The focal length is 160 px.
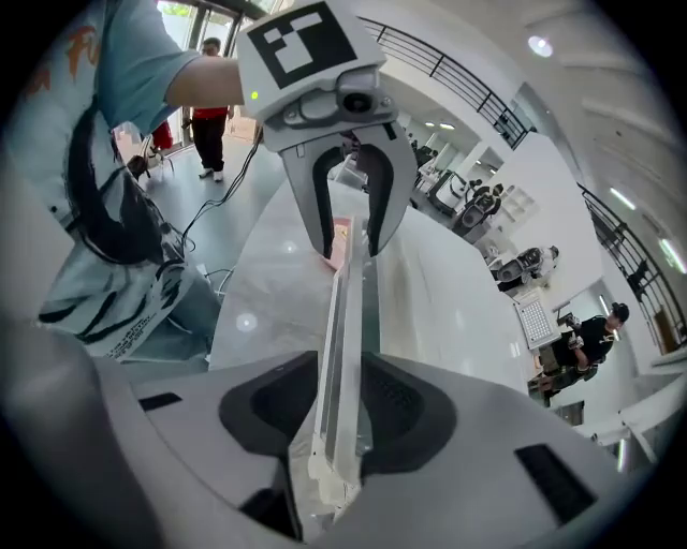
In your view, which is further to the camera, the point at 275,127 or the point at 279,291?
the point at 279,291

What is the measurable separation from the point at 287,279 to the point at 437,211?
4518 millimetres

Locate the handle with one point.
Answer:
(341, 322)

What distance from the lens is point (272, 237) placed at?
0.42m

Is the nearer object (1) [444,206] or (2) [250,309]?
(2) [250,309]

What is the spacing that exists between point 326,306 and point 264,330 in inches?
5.98

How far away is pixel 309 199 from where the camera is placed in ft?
0.41

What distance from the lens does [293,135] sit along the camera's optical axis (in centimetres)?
10.0

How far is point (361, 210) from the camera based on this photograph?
724 millimetres

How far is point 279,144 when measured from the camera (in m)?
0.10

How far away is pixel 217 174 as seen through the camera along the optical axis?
57.04 inches

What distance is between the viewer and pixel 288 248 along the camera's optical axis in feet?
1.40

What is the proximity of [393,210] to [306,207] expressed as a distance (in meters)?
0.07

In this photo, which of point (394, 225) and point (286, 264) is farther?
point (286, 264)

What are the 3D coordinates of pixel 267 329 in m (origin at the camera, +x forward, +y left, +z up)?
(0.305, 0.152, -0.116)

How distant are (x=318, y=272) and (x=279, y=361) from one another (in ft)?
1.13

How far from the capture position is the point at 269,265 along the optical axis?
379 millimetres

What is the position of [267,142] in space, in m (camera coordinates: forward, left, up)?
(0.102, 0.059, 0.105)
